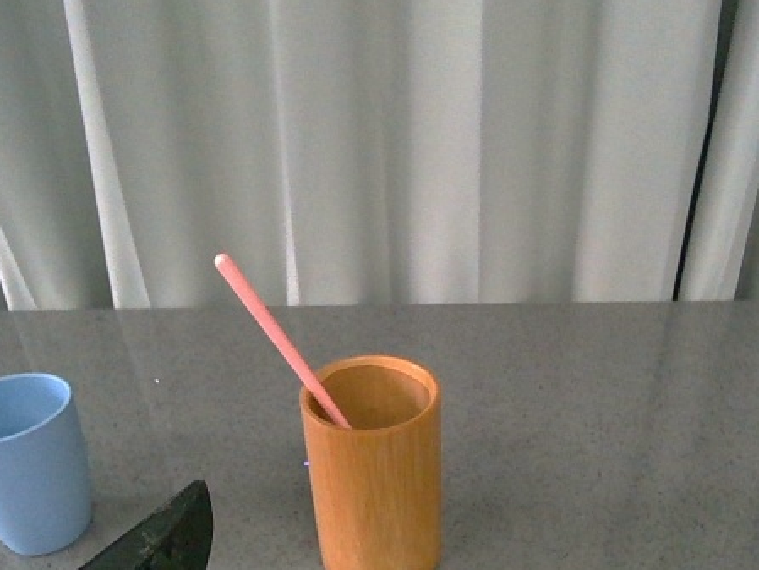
Suppose the photo fades out column by column, beginning on the left. Is the blue cup gone before the middle of the picture?
yes
Suppose a robot must pull the blue cup, not push it, so it ends up further off-centre in the image. Which side of the blue cup should the gripper hold, right or left?
left
